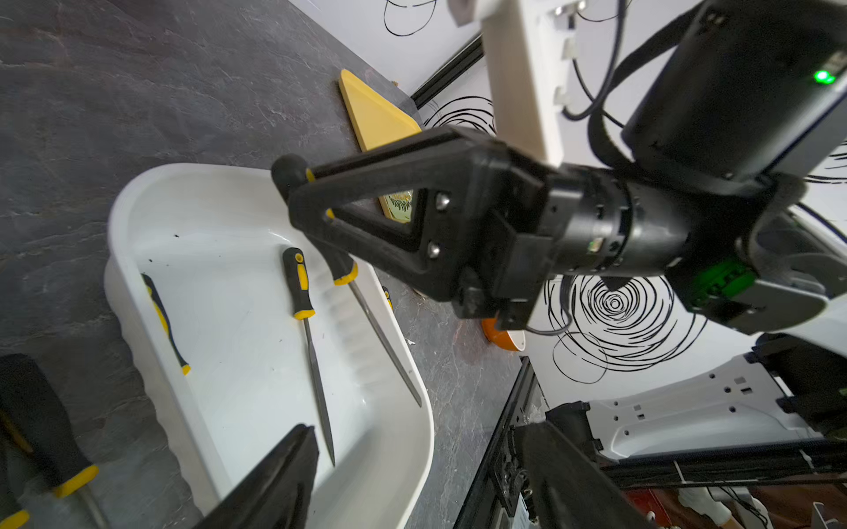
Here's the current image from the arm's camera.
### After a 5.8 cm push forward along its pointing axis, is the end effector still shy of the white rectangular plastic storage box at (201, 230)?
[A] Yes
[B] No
[A] Yes

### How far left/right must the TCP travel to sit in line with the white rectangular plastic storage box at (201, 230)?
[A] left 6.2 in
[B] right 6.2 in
[A] left 6.2 in

